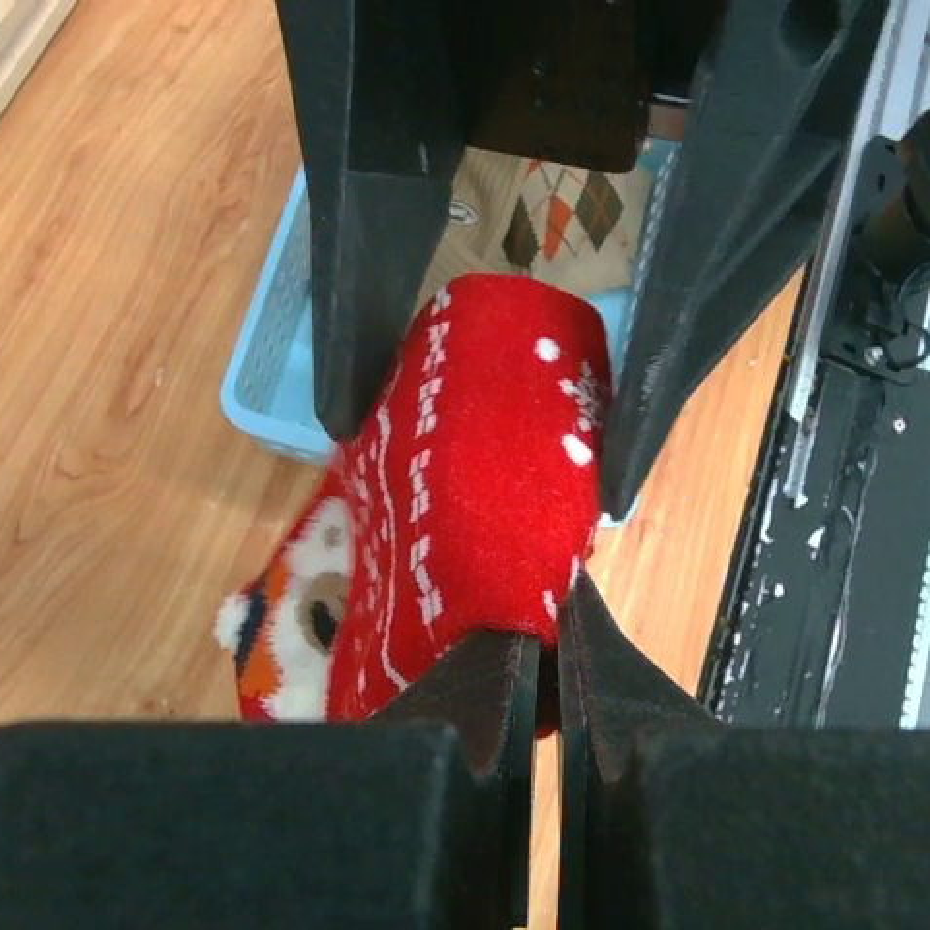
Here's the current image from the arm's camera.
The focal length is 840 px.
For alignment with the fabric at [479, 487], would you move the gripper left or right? Left.
